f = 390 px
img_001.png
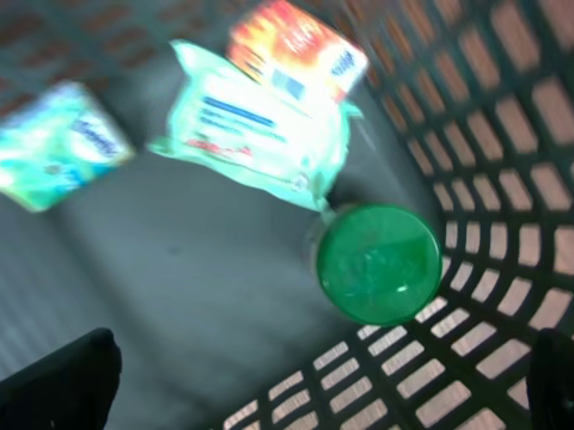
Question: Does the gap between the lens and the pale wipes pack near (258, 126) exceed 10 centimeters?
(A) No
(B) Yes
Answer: B

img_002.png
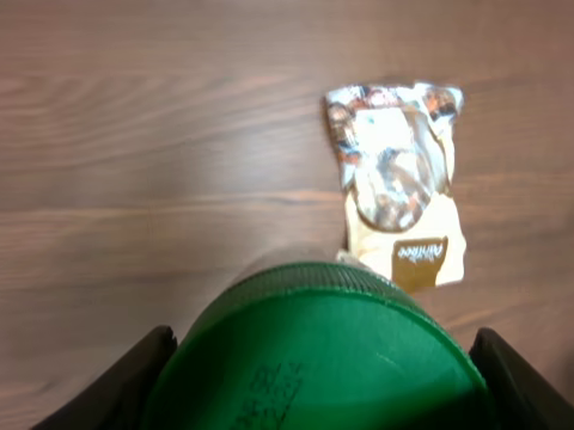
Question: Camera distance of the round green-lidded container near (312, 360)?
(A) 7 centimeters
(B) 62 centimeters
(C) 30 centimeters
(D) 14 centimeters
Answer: A

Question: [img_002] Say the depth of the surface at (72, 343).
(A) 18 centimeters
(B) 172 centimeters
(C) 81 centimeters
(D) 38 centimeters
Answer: D

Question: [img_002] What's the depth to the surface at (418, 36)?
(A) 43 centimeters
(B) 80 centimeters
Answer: A

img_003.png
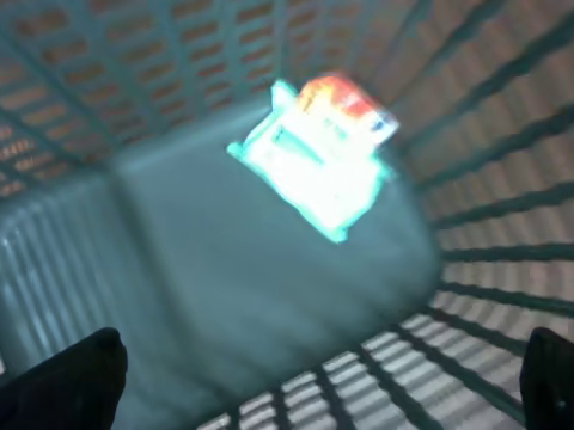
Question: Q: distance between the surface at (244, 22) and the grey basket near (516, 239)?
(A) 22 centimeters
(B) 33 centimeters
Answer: A

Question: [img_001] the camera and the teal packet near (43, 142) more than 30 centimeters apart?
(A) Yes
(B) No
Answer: B

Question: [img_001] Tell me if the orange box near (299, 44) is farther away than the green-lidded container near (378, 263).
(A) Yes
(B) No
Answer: A

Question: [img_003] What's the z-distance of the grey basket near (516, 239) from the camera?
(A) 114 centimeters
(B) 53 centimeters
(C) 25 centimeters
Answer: C

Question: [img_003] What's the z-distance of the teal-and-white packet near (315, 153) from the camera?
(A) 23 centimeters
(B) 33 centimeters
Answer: B

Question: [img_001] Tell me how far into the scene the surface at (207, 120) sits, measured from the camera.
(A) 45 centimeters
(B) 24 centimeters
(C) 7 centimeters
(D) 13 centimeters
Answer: B

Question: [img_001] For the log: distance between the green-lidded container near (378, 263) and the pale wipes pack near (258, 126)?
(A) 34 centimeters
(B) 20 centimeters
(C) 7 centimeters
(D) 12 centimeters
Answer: D

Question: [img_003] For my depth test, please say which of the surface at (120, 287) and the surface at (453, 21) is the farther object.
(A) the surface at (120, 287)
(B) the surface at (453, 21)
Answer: A

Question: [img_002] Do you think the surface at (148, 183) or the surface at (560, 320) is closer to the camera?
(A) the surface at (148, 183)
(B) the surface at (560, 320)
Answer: A

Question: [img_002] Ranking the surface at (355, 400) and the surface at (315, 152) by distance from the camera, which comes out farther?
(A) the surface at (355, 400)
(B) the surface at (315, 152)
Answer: B

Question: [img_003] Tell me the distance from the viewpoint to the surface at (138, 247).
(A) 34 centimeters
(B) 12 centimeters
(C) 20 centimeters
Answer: A

